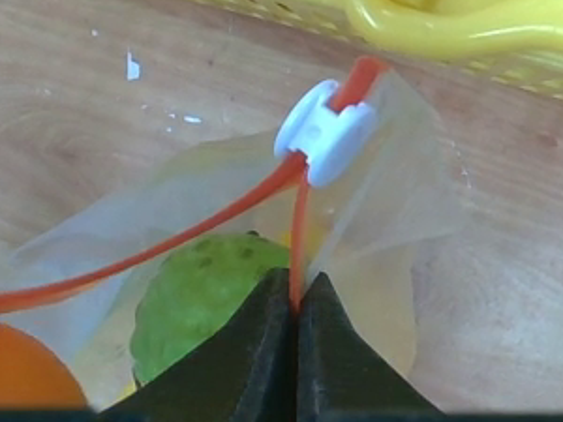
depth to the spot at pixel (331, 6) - 0.130 metres
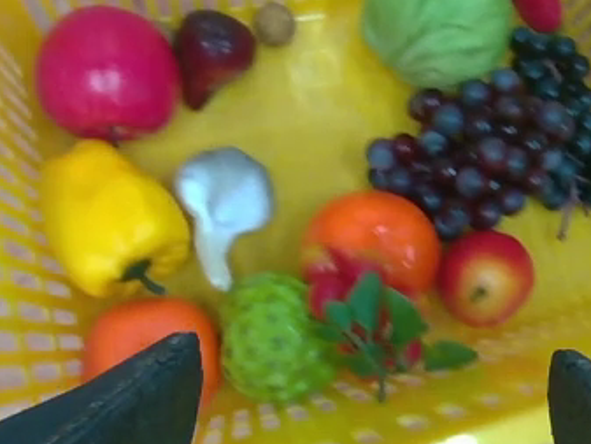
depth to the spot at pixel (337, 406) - 0.323 metres
